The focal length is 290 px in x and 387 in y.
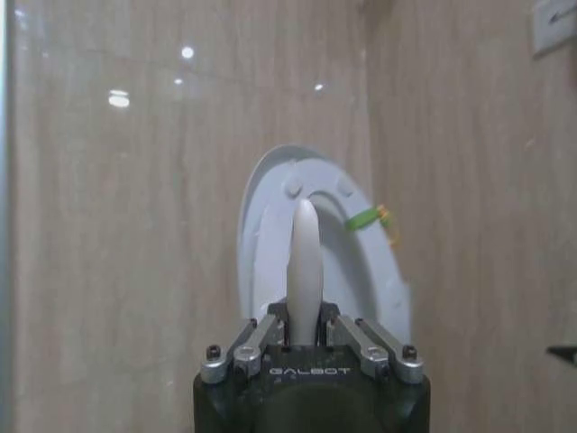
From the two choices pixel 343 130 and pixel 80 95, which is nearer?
pixel 80 95

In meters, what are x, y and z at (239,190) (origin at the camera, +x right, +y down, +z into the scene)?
(-0.153, -0.065, 0.902)

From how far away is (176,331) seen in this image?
0.772 meters

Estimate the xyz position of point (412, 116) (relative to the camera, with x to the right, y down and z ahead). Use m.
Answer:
(0.444, -0.275, 1.045)

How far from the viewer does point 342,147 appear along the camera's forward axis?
1.118m

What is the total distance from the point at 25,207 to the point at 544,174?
1214 millimetres

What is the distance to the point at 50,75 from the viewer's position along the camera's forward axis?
69.6 cm

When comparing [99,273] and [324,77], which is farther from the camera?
[324,77]

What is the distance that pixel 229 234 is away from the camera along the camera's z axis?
2.864 feet

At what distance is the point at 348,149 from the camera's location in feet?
3.714

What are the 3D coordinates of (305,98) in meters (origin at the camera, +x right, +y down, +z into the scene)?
(0.058, -0.325, 1.058)

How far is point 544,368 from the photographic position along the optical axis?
2.325ft

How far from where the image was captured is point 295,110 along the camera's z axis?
1.030 meters

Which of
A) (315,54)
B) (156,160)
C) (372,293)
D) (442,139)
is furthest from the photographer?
(315,54)

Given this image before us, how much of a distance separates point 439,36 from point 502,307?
0.653 meters

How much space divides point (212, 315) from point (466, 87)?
90.4 centimetres

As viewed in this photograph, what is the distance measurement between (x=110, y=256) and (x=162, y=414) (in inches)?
12.69

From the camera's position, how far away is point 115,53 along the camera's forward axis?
0.767 meters

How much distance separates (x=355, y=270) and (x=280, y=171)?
0.825ft

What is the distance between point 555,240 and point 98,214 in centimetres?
110.4

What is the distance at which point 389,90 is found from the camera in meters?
1.135

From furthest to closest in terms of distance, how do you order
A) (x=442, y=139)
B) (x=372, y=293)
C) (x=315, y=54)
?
(x=315, y=54) → (x=442, y=139) → (x=372, y=293)

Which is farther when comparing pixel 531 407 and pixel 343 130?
pixel 343 130
